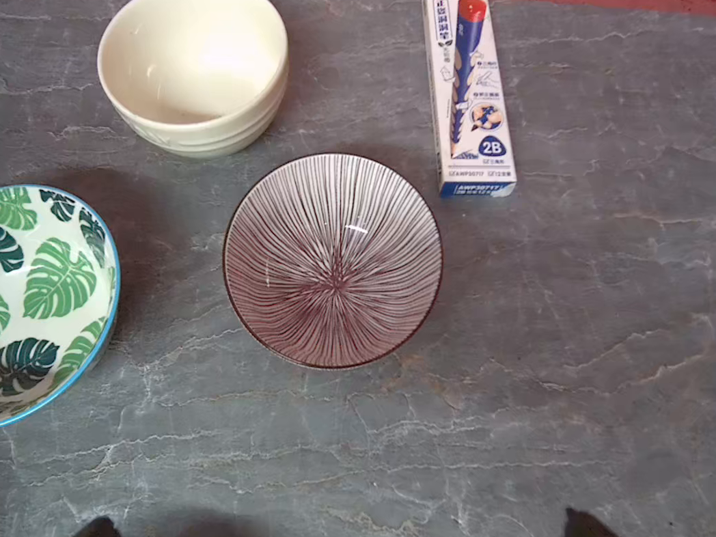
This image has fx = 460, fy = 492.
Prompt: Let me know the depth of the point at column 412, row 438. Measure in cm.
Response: 25.8 cm or so.

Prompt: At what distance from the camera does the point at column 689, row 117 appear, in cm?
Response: Its depth is about 35.4 cm.

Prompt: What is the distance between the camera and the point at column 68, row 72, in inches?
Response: Its depth is about 13.6 in.

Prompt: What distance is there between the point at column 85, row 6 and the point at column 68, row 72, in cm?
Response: approx 6.6 cm

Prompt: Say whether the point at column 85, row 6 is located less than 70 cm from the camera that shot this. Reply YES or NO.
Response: YES

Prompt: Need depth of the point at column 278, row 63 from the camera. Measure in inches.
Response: The depth is 10.9 in.

